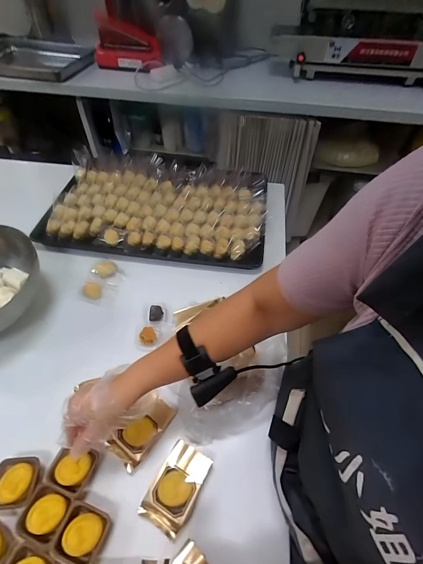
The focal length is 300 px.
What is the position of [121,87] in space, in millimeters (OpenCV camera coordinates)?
(-394, -852, 1294)

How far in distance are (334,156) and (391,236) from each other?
4.396 feet

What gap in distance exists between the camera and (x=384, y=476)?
0.738 ft

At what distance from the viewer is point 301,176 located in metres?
1.46

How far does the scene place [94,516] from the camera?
0.42 metres

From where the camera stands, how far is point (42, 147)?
1782 mm

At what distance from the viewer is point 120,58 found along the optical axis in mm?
1409

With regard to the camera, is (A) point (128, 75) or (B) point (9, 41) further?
(B) point (9, 41)

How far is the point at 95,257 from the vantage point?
774mm

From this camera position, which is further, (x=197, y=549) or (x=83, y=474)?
(x=83, y=474)

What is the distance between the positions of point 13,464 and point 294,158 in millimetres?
1423

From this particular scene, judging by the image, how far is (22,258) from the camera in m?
0.66

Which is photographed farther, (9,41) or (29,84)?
(9,41)

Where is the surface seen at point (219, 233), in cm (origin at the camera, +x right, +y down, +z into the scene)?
(2.0, -12.5, 76.4)

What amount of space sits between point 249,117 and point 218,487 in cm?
122.8

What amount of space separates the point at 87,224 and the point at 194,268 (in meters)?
0.31

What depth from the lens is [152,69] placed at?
1391mm

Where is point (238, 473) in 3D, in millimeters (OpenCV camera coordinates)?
(45, 315, 488)

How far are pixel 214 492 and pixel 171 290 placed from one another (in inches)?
16.41

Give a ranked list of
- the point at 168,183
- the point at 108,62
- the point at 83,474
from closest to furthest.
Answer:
1. the point at 83,474
2. the point at 168,183
3. the point at 108,62

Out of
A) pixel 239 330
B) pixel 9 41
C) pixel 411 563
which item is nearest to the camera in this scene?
pixel 411 563

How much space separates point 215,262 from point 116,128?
4.114 feet

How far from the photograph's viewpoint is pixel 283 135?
127.1cm
